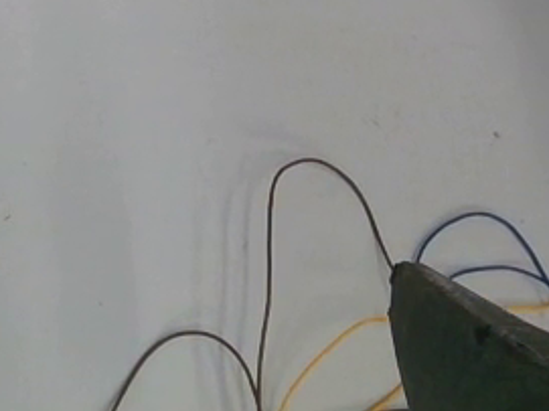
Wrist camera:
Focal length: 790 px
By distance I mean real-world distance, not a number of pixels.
Prompt: distance from pixel [128, 154] to pixel [98, 73]?
Response: roughly 1.6 inches

Prompt: For this image, determine the depth of pixel [128, 154].
Response: roughly 14.2 inches

Prompt: I'd like to know the distance between pixel [493, 239] and pixel [29, 391].
Response: roughly 9.5 inches

Prompt: From this vantage point, how far off is pixel [543, 112]?
Response: roughly 17.6 inches

Prompt: Looking at this photo, is pixel [523, 395] or pixel [493, 239] farther from where the picture was taken?
Response: pixel [493, 239]

